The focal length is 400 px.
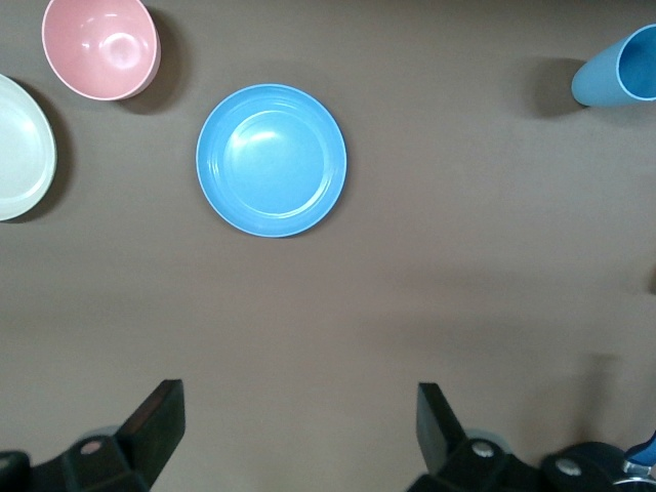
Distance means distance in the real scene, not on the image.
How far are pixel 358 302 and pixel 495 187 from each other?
253 mm

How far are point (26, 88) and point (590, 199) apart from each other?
788 mm

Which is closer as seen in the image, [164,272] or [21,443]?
[164,272]

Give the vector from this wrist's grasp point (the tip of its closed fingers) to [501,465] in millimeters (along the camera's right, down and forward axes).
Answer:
(54, -4, -64)

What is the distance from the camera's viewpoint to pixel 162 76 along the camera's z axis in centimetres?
52.6

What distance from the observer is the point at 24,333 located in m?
0.59

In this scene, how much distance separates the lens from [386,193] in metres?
0.55

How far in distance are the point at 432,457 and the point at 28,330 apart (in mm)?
670

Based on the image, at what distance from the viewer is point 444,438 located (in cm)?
11.5

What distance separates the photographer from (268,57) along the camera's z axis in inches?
20.55

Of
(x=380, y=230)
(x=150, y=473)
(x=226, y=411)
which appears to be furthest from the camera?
(x=226, y=411)

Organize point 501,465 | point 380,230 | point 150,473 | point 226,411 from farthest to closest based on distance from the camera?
point 226,411, point 380,230, point 150,473, point 501,465

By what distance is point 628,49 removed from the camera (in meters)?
0.48

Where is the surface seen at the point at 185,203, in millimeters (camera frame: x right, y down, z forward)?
(-204, -62, 554)

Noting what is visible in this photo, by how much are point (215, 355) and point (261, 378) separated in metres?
0.08

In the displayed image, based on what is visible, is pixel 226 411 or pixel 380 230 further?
pixel 226 411

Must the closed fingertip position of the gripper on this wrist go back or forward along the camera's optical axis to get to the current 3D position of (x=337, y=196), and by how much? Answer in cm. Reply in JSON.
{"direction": "forward", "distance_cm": 37.1}

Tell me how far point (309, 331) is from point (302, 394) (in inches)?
4.00

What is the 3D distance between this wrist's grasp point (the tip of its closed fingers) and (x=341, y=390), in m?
0.47

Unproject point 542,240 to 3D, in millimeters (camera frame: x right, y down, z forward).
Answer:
(302, -10, 562)

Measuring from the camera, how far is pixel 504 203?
0.55m

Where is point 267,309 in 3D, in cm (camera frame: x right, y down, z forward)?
(-9.3, 9.0, 58.0)

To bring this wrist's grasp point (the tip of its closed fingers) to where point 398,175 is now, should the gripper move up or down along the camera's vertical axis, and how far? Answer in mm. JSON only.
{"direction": "up", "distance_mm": 159}

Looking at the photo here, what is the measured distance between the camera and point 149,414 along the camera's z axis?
123 millimetres

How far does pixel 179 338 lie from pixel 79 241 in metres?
0.20

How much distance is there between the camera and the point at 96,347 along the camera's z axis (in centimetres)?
59.1
